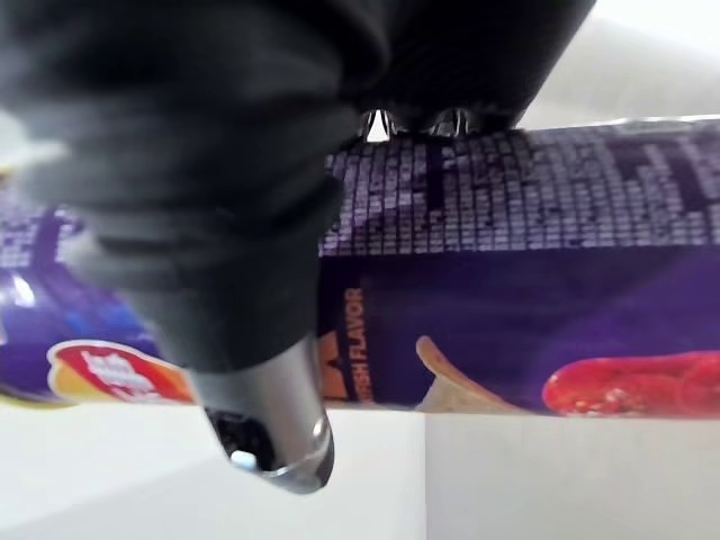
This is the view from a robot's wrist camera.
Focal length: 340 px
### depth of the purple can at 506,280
6.8 centimetres

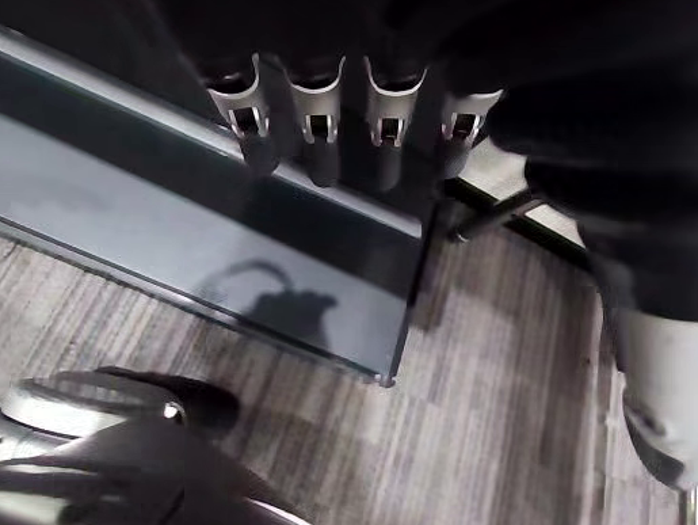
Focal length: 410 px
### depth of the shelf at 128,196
43.8 centimetres

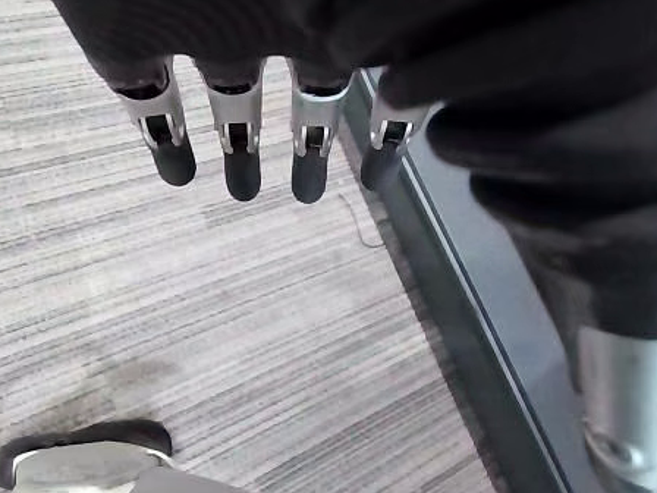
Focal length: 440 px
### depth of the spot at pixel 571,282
8.2 centimetres

